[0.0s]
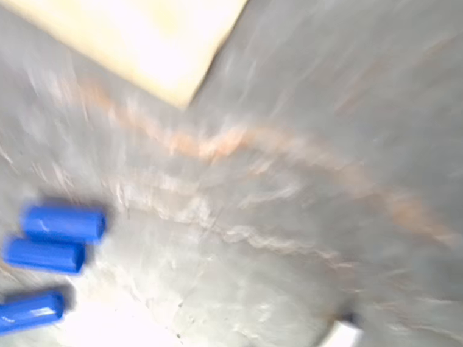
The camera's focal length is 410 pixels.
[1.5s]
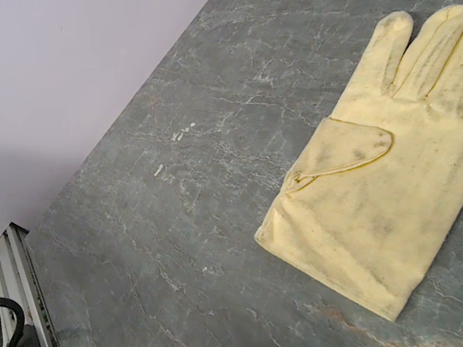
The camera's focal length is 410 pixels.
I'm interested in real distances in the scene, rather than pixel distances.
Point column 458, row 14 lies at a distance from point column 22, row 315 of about 517 millimeters.
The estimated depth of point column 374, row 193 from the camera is 347 millimeters.
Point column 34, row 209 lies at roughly 663 millimeters from the camera.
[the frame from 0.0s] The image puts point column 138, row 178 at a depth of 181 millimeters.
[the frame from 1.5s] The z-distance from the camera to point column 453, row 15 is 388 millimeters.
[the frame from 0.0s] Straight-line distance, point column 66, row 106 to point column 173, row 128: 52 millimeters.
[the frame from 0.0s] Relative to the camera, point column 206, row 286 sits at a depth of 178 millimeters.
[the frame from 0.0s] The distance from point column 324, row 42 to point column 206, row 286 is 107 millimeters.
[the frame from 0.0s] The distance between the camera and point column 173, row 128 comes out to 181 millimeters.
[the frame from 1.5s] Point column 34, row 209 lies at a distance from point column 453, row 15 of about 618 millimeters.
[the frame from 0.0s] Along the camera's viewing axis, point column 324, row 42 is 180 millimeters out.
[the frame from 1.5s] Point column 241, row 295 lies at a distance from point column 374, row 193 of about 136 millimeters.
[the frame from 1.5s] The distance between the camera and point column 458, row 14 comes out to 384 millimeters.
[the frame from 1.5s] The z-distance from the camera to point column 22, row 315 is 444 millimeters.
